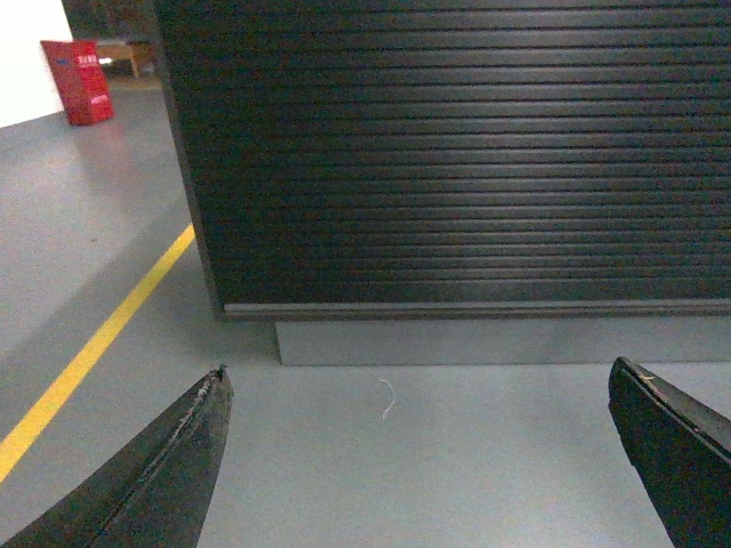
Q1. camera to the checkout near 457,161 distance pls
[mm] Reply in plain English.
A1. Looking through the camera, the checkout near 457,161 is about 682 mm away.

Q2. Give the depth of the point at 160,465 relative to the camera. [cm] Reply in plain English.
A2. In camera coordinates, the point at 160,465 has a depth of 7.3 cm.

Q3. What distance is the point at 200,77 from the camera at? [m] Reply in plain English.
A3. The range from the camera to the point at 200,77 is 0.633 m.

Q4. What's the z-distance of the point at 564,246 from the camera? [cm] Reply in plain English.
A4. The point at 564,246 lies at roughly 75.2 cm from the camera.

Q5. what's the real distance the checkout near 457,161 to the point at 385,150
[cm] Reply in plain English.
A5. Measured in 3D, the distance from the checkout near 457,161 to the point at 385,150 is 10.8 cm.

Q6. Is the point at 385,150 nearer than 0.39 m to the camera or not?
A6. no

